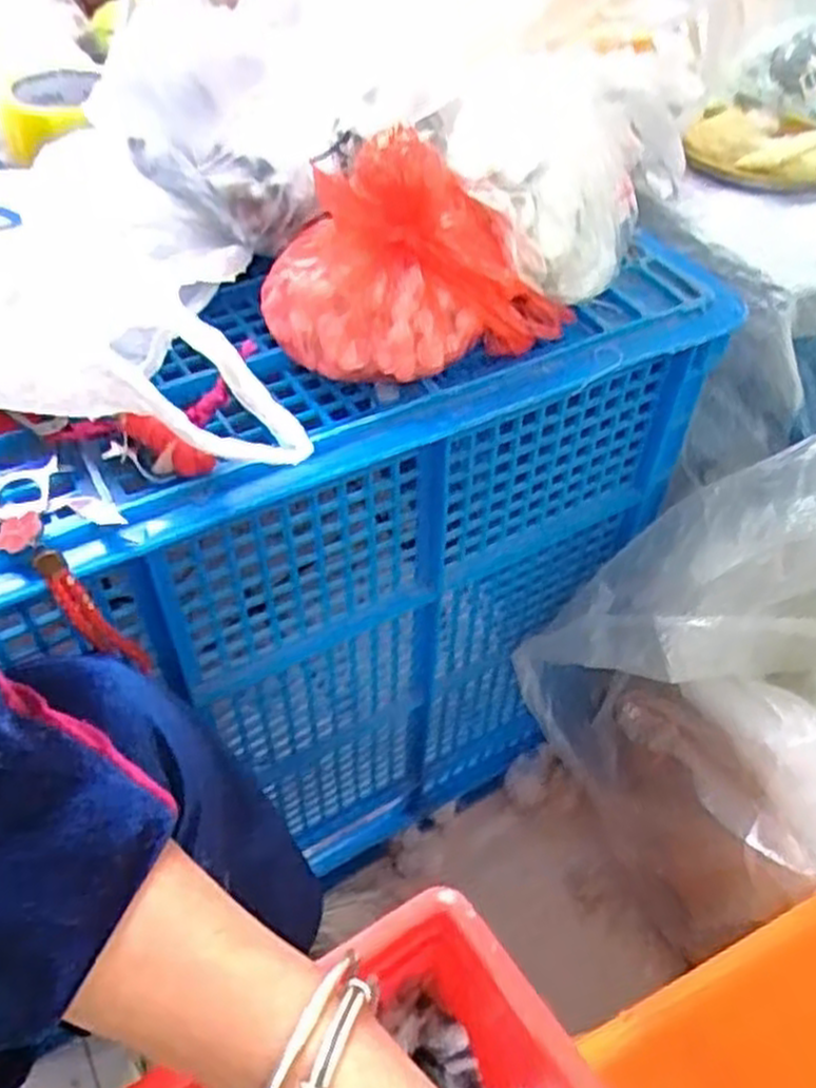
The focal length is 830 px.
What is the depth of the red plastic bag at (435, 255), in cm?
46.2
